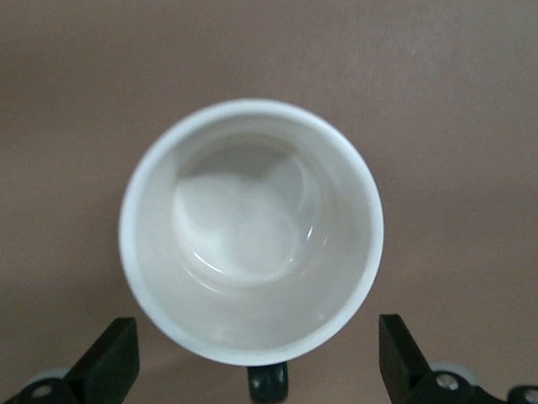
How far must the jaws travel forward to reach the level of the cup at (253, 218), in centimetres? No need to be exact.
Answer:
Estimated 7 centimetres.
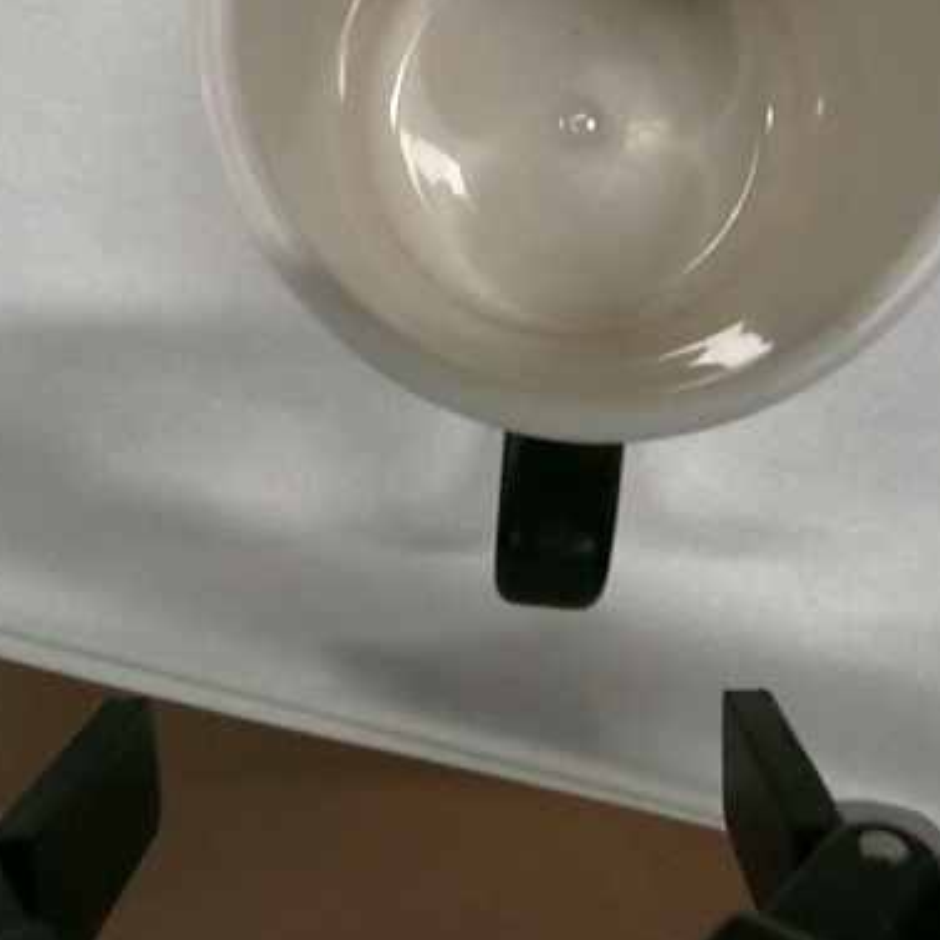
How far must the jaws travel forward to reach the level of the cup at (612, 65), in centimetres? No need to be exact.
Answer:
Estimated 4 centimetres.
